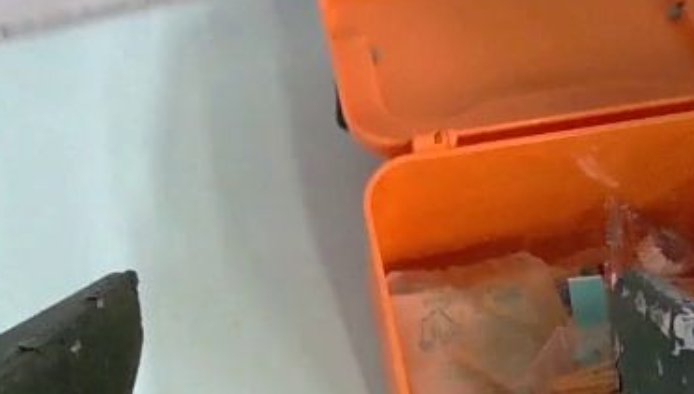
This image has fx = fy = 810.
The estimated depth of the point at (316, 226) from the camera is 472 millimeters.
Measured from the camera, the point at (387, 129) is 380 millimeters away.
From the point at (560, 290) to the point at (387, 129) it is 129 millimeters.
Along the camera's viewing axis, the point at (153, 327) is 447 millimeters out.
